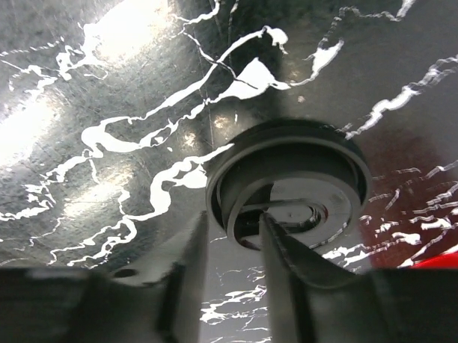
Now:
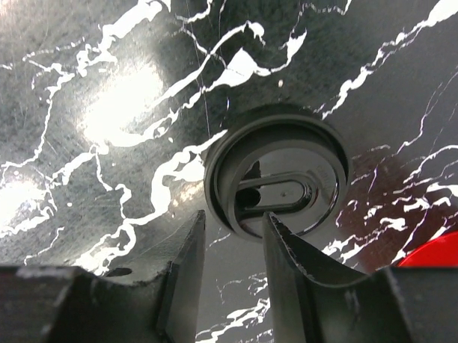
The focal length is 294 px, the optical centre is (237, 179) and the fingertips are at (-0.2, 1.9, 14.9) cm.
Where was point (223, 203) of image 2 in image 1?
[224, 217]
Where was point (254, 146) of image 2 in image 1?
[260, 172]
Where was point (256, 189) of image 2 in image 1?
[260, 210]
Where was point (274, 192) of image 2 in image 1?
[279, 213]
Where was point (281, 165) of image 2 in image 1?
[289, 192]
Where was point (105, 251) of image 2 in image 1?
[107, 238]
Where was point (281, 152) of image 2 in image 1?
[289, 181]
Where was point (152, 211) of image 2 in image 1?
[151, 211]
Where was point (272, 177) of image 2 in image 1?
[277, 202]
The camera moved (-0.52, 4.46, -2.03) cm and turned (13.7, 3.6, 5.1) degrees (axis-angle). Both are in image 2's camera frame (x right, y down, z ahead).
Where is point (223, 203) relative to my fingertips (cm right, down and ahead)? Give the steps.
Same point in image 1: (224, 217)
Lens distortion: small
Corrected for the turn = (224, 217) rotated by (-13.7, -3.6, -5.1) degrees = (211, 294)
Parallax in y = 294 − 203 = 91 px
Pixels from centre = 294 − 179 = 115 px
Depth = (focal length × move down − pixels from centre × move ahead) ÷ parallax = (294 × 4.46 − 115 × (-2.03)) ÷ 91 = (1311.24 − (-233.45)) ÷ 91 = 1544.69 ÷ 91 = 17.0 cm
Right of the camera = (x − centre x) × depth ÷ focal length = (223 − 237) × 17.0 ÷ 294 = -0.8 cm
Down from the camera = (y − centre y) × depth ÷ focal length = (203 − 179) × 17.0 ÷ 294 = 1.4 cm
Offset = (right, down, depth) − fingertips = (-0.8, 1.4, 17.0) − (-0.2, 1.9, 14.9) = (-0.6, -0.5, 2.1) cm
Would closing now pinch that exact spot? no
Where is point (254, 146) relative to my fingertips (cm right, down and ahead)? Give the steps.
Same point in image 1: (260, 172)
Lens distortion: small
Corrected for the turn = (260, 172) rotated by (-13.7, -3.6, -5.1) degrees = (244, 242)
Parallax in y = 242 − 146 = 96 px
Pixels from centre = 242 − 179 = 63 px
Depth = (focal length × move down − pixels from centre × move ahead) ÷ parallax = (294 × 4.46 − 63 × (-2.03)) ÷ 96 = (1311.24 − (-127.89)) ÷ 96 = 1439.13 ÷ 96 = 15.0 cm
Right of the camera = (x − centre x) × depth ÷ focal length = (254 − 237) × 15.0 ÷ 294 = 0.9 cm
Down from the camera = (y − centre y) × depth ÷ focal length = (146 − 179) × 15.0 ÷ 294 = -1.7 cm
Offset = (right, down, depth) − fingertips = (0.9, -1.7, 15.0) − (-0.2, 1.9, 14.9) = (1.1, -3.6, 0.1) cm
Would closing now pinch that exact spot? no
